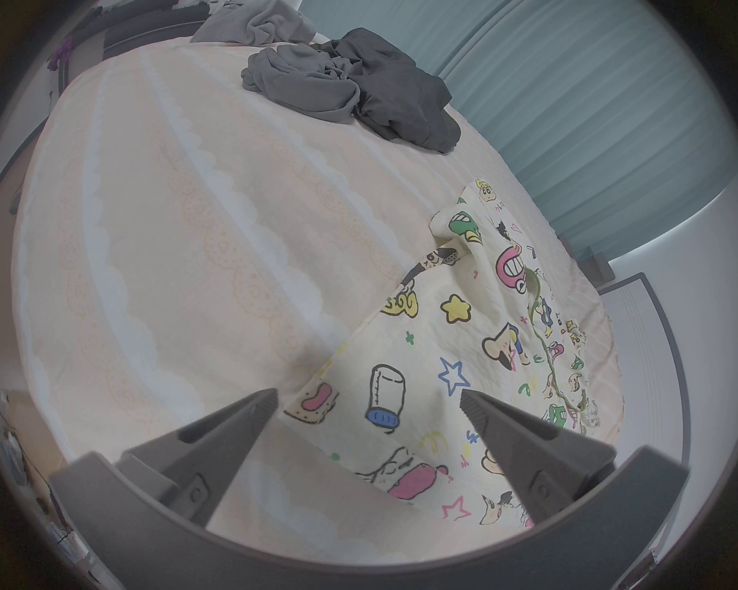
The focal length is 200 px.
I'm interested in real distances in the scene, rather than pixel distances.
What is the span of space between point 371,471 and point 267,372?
6.6cm

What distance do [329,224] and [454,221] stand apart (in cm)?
9.5

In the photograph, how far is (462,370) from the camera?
0.381 ft

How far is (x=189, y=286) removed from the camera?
71mm

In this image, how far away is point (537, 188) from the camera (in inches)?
38.73

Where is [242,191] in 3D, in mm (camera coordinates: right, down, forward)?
(-75, -61, 98)

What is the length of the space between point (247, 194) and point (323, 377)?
11.0cm

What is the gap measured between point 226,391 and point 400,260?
123 millimetres

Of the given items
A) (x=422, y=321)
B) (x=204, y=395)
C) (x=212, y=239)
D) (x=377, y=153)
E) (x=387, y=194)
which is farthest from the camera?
(x=377, y=153)

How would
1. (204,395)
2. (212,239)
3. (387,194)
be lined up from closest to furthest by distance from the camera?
(204,395) < (212,239) < (387,194)

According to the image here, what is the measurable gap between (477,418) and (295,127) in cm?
24.7

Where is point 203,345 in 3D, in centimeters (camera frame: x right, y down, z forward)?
(-6.8, 2.1, 6.7)

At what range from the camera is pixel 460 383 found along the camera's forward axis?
4.44 inches

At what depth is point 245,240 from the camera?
0.091 meters

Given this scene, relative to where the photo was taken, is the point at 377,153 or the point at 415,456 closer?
the point at 415,456

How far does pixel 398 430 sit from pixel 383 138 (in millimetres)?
285

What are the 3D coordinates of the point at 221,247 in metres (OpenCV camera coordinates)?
(-0.072, -0.023, 0.084)

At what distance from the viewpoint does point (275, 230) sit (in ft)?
0.330

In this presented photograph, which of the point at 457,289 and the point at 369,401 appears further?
the point at 457,289

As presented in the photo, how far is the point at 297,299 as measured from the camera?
0.094m

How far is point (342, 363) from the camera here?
0.284 feet

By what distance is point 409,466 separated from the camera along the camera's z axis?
0.080 meters
